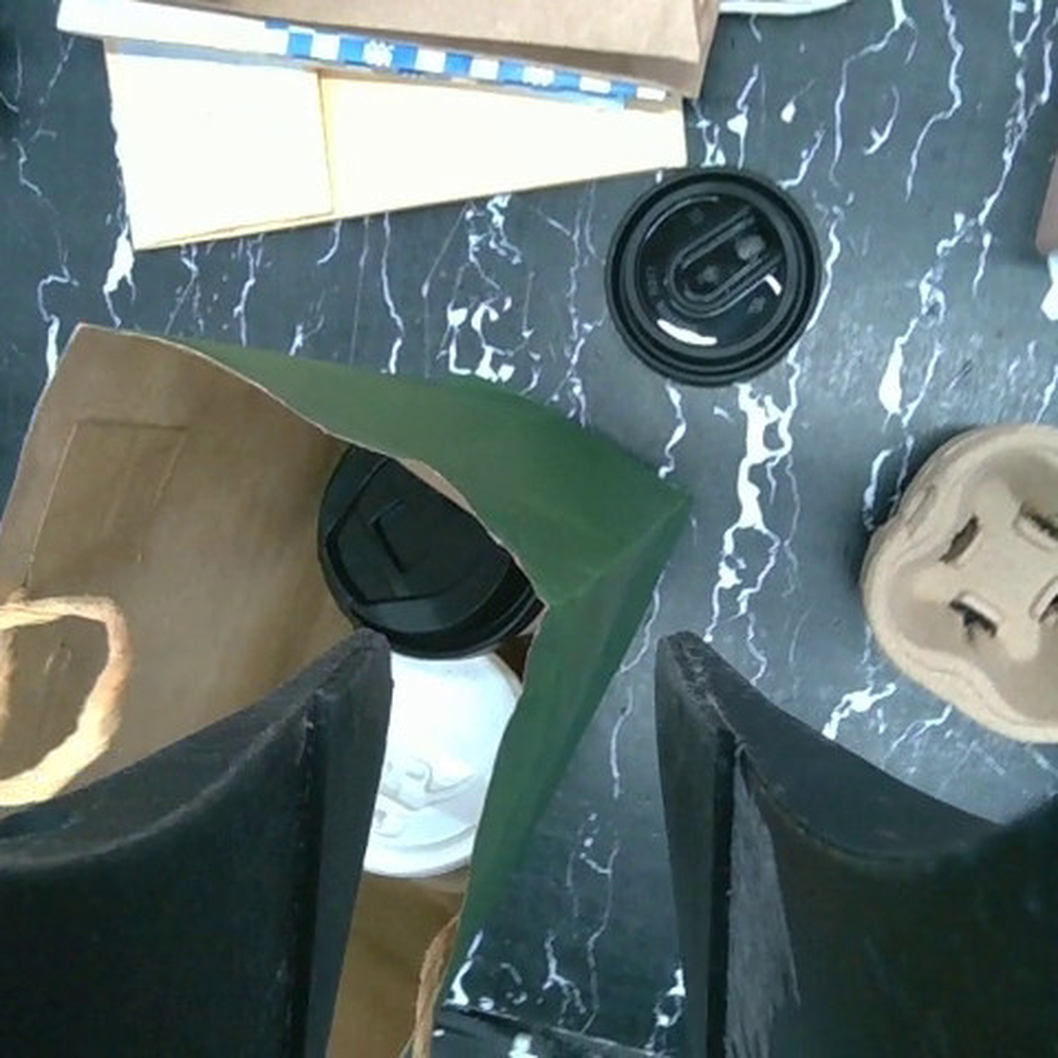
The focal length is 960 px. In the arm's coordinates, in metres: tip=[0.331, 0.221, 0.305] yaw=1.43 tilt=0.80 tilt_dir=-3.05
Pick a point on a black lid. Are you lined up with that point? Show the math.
Black lid: pixel (717, 270)
Going straight down, the gripper lands at: (686, 513)
Error right in the picture ≈ 0.014 m
Error up in the picture ≈ 0.101 m
Picture right, in the arm's axes = (cos(yaw), sin(yaw)) = (cos(1.43), sin(1.43)) = (0.140, 0.990)
Picture up, in the arm's axes = (-sin(yaw), cos(yaw)) = (-0.990, 0.140)
Move = error right * picture right + error up * picture up = 0.014 * (0.140, 0.990) + 0.101 * (-0.990, 0.140) = (-0.098, 0.028) m
New position = tip + move = (0.331, 0.221) + (-0.098, 0.028) = (0.233, 0.249) m
Length of the move = sqrt((-0.098)^2 + 0.028^2) = 0.102 m
Lined up (within 0.02 m)? 0.102 >= 0.02, so no
